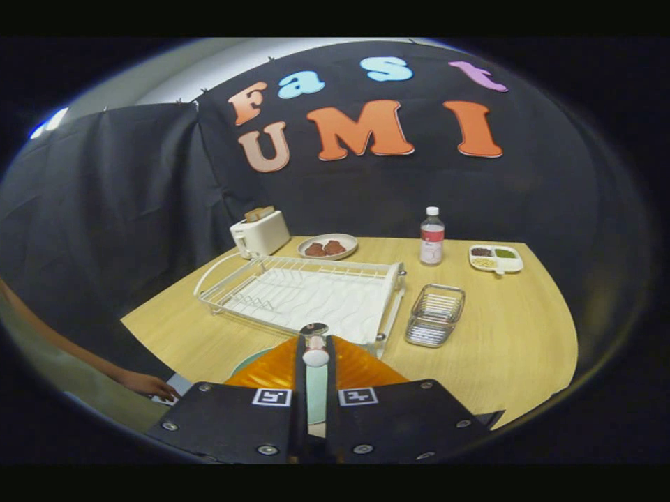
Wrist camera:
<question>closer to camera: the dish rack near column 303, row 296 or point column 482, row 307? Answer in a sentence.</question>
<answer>In the comparison between the dish rack near column 303, row 296 and point column 482, row 307, the closer to the camera is point column 482, row 307.</answer>
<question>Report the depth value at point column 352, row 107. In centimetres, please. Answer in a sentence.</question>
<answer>The distance from the camera to point column 352, row 107 is 71.4 cm.</answer>
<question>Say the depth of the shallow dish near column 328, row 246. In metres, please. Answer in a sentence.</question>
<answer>The shallow dish near column 328, row 246 is at a depth of 0.804 m.</answer>
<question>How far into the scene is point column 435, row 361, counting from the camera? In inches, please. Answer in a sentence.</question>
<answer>From the lens, point column 435, row 361 is about 12.3 in away.</answer>
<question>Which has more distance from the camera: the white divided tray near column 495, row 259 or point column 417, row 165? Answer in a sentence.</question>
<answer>Ranking point column 417, row 165 and the white divided tray near column 495, row 259 by depth, the farther comes out as point column 417, row 165.</answer>
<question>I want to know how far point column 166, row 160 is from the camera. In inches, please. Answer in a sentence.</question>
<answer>The estimated depth of point column 166, row 160 from the camera is 33.2 in.</answer>
